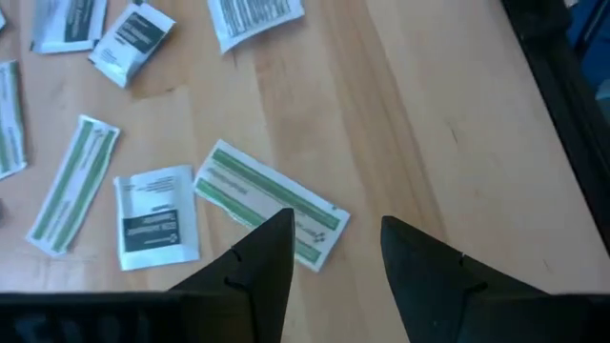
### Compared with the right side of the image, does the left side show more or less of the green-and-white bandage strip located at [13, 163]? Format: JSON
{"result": "more"}

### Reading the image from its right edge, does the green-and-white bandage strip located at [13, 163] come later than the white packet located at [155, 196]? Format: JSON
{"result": "yes"}

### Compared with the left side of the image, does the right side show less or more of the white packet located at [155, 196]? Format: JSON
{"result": "less"}

